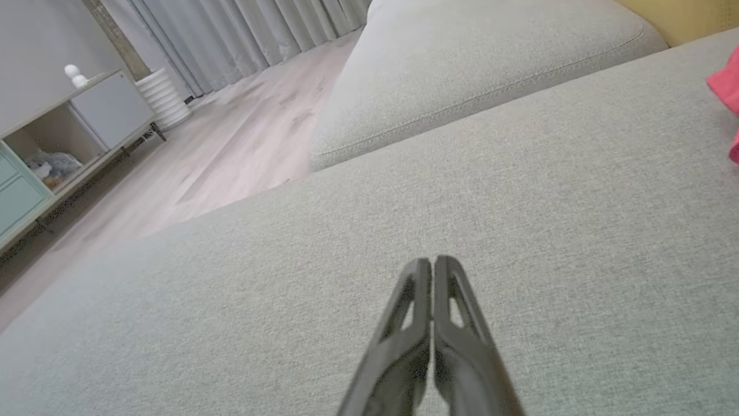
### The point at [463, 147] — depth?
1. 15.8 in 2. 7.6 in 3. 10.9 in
1

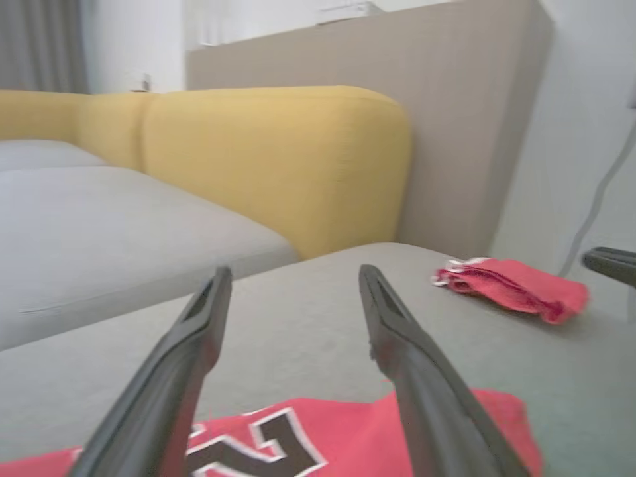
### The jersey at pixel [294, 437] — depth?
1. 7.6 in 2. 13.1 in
1

